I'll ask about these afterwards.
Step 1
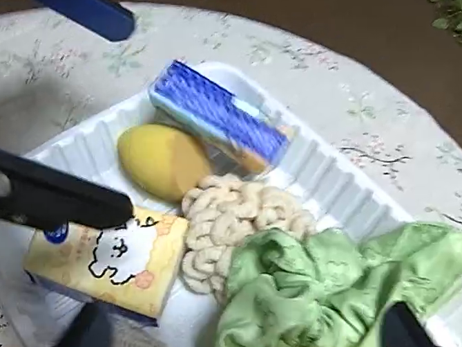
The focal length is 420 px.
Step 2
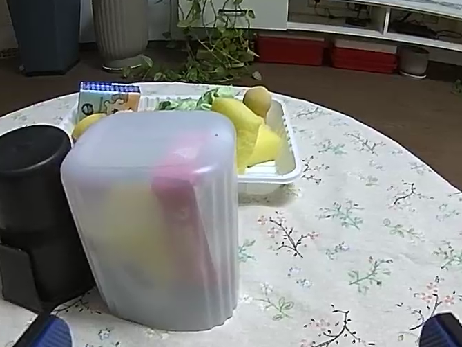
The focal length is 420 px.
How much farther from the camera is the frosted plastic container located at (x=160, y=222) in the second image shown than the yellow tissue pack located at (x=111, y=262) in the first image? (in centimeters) 4.4 cm.
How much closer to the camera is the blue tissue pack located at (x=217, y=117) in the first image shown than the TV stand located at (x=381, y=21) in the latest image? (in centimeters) 165.7 cm.
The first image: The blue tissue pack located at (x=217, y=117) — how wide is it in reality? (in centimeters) Around 2.9 cm.
